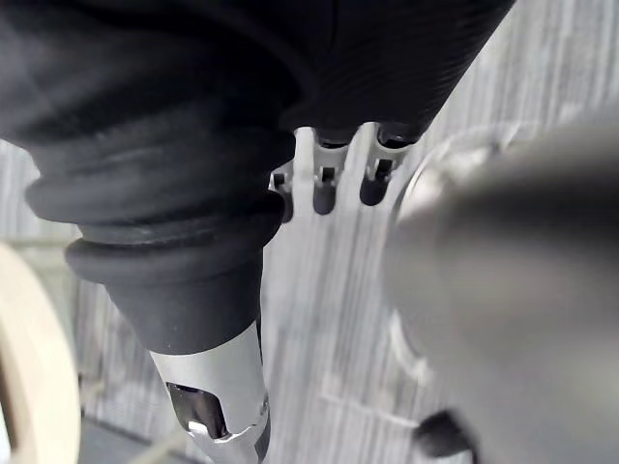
the spot at (537, 270) z distance from camera (inches): 3
3D dist the spot at (596, 435) to the spot at (411, 409) (inches): 22
the spot at (411, 409) or the spot at (232, 362) in front: spot at (232, 362)
